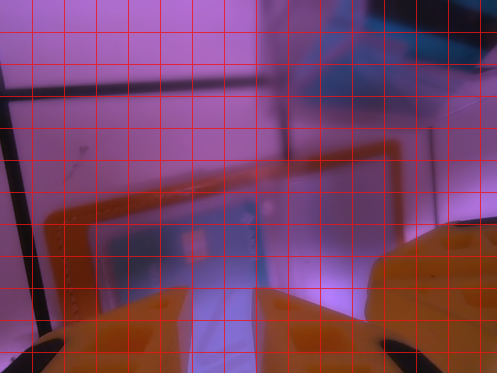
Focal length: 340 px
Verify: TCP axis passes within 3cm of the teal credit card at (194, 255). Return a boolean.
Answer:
true
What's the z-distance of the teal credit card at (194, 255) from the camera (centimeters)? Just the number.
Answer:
12.3
